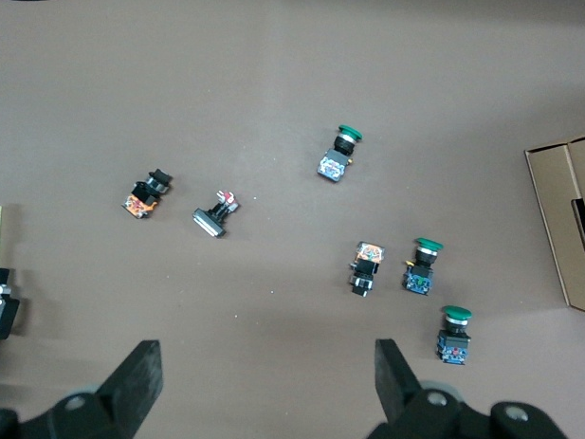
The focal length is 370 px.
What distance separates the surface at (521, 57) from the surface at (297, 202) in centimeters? 39.6
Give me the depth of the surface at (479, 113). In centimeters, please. 54.2
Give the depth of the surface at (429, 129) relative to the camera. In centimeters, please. 54.6
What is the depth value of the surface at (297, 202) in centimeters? 55.6
